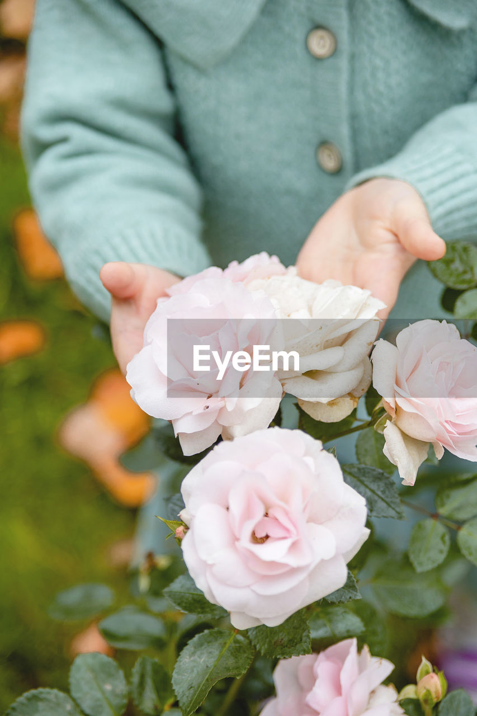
### Verify: the green leaf at (407, 590) has smaller depth from the camera than the pale pink rose at (270, 524). Answer in JSON.
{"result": false}

### Estimate the true distance between the point at (240, 75) and the green leaf at (407, 590). Give it in m. Answer in JSON.
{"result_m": 0.363}

### Camera distance of the point at (347, 325)? Give it in m. Answer in JSON.
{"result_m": 0.354}

### So how far away from us is the point at (240, 75) in this picture? Give it in m. Answer in JSON.
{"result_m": 0.583}

### From the camera, how far is the point at (71, 229)? Give it in m. Answer in JSON.
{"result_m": 0.590}

